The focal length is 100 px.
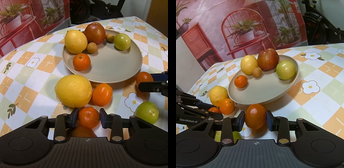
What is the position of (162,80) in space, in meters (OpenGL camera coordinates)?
(0.158, 0.010, -0.149)

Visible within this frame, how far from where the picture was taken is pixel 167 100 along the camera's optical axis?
163 mm

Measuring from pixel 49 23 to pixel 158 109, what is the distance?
107.1 centimetres

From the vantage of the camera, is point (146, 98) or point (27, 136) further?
point (146, 98)

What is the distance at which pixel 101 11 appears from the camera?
91.5 centimetres

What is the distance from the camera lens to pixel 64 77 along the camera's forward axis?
154 mm

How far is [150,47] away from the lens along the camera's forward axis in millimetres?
253

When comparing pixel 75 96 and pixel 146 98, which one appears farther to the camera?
pixel 146 98

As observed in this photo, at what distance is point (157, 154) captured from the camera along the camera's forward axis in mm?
33

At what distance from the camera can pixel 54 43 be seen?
0.948ft

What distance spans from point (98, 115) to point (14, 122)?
0.616ft

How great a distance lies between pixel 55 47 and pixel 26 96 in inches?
6.67

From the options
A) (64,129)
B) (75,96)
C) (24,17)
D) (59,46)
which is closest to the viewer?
(64,129)

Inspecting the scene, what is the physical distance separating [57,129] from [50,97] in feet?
0.426

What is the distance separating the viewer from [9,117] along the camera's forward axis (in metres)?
0.173

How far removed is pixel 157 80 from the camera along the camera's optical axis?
156 mm

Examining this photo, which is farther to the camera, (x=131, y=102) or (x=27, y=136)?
(x=131, y=102)

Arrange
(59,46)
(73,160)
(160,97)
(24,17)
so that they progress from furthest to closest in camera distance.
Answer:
(24,17)
(59,46)
(160,97)
(73,160)

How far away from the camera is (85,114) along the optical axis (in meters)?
0.138

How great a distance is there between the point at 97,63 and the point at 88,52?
46 mm

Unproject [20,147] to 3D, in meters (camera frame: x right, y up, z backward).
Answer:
(-0.043, -0.041, -0.043)

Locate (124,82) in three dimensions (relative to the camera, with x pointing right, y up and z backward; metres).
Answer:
(0.086, 0.003, -0.197)

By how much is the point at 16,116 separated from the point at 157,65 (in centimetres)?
39.0
